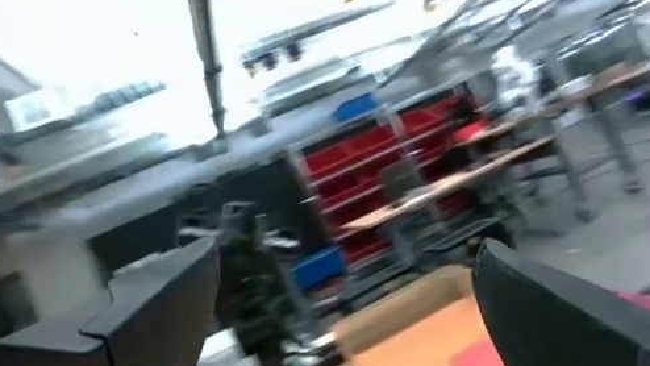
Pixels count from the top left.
- the surface at (124, 55)–the surface at (507, 9) distance: 4.16 m
- the surface at (646, 216)–the surface at (212, 67) distance: 3.28 m
- the surface at (504, 111)–the surface at (248, 325) distance: 3.74 m
- nearer item, the surface at (212, 67) vs the surface at (625, 184): the surface at (212, 67)
- distance from camera to the surface at (507, 9): 4.92 m
- the surface at (646, 216) depth (from camera): 3.04 m
- depth to the surface at (248, 325): 0.71 m
